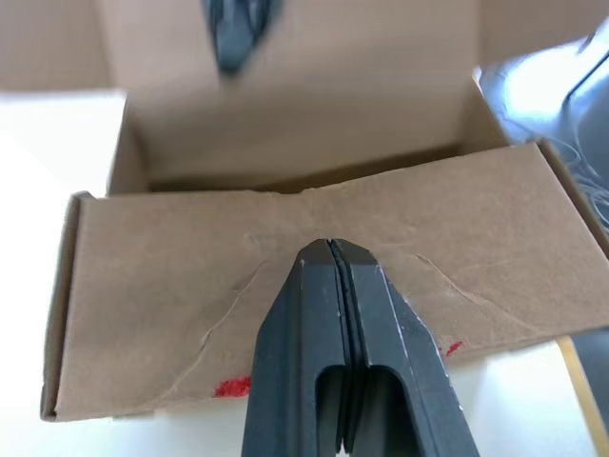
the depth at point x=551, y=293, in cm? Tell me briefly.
Roughly 9.9 cm.
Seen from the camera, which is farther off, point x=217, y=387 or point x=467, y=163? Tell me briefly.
Point x=467, y=163, by depth.
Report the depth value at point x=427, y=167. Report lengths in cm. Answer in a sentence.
It's about 12.2 cm away.
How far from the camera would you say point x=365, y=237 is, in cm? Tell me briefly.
10.9 cm or so.
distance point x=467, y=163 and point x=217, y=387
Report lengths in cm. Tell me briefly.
Roughly 10.1 cm.
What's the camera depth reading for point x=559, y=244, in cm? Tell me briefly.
10.5 cm.
